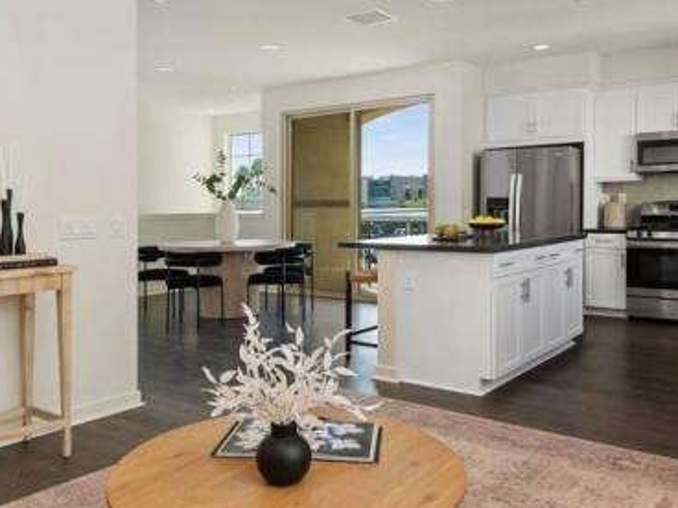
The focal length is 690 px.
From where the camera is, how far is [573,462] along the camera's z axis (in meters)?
3.17

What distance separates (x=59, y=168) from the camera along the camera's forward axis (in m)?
3.59

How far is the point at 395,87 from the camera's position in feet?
26.1

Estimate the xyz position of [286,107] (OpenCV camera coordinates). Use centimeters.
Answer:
(-68, -192, 887)

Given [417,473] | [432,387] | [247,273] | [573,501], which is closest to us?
[417,473]

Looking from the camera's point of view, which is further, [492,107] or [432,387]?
[492,107]

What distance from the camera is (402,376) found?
463 cm

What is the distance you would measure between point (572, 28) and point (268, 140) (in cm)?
432

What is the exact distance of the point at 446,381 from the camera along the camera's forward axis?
443 centimetres

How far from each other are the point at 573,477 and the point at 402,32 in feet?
14.3

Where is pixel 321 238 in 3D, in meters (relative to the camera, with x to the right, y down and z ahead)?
(-0.22, -0.22, 8.90)

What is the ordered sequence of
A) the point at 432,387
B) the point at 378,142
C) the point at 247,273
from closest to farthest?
the point at 432,387 < the point at 247,273 < the point at 378,142

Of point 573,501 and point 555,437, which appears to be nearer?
point 573,501

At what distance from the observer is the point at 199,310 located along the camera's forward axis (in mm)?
6901

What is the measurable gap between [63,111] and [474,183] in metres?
5.13

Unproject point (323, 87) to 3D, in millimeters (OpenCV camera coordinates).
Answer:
(-195, -2098, 8524)

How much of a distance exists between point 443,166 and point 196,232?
3.95m

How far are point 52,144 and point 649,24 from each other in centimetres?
508

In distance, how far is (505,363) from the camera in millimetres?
4473

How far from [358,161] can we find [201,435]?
6364mm

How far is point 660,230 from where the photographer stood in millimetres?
6801

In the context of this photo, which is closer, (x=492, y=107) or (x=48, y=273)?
(x=48, y=273)

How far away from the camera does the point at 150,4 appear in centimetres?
526
